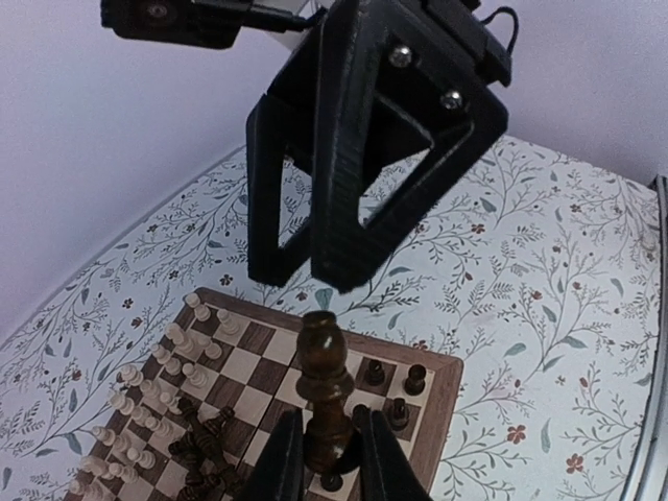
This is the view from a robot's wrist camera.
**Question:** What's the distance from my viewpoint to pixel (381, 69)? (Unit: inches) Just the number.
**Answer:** 3.9

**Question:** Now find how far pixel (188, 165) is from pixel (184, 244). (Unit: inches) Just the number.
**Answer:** 8.0

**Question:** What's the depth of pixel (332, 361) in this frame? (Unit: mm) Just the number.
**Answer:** 81

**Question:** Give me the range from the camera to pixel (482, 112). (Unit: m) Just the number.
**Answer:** 0.103

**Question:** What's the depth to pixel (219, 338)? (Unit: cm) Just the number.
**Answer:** 32.7

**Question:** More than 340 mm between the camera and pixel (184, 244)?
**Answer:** yes

